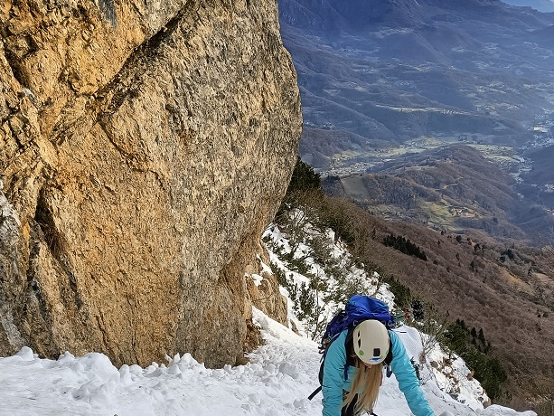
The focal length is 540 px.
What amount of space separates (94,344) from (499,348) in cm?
3502

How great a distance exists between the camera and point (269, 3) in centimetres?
1058

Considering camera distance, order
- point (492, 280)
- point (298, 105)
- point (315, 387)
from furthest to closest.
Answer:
point (492, 280)
point (298, 105)
point (315, 387)

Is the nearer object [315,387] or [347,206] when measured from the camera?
[315,387]

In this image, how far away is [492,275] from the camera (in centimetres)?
5793

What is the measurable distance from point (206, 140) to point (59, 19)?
3025 mm

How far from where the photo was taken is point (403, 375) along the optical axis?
4.53 meters

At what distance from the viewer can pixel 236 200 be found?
9.82 m

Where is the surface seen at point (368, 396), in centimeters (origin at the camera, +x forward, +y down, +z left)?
(475, 168, -81)

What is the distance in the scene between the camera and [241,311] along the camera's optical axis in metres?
11.4

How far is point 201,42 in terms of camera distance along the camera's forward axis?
8542 mm

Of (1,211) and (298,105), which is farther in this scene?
(298,105)

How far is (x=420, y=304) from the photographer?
23.7 metres

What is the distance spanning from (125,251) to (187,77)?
2.80 meters

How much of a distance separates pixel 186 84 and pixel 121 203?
2133mm

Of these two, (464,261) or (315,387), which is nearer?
(315,387)

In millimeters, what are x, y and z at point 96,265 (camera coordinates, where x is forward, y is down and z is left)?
(7058, 761, 2394)

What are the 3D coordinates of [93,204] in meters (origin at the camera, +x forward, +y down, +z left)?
(6.98, -0.04, 2.39)

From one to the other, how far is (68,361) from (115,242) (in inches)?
72.9

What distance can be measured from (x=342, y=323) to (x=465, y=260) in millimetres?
58199

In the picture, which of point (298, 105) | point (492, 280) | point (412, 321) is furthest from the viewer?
point (492, 280)

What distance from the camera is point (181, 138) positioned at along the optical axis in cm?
822

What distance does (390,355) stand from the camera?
458 centimetres
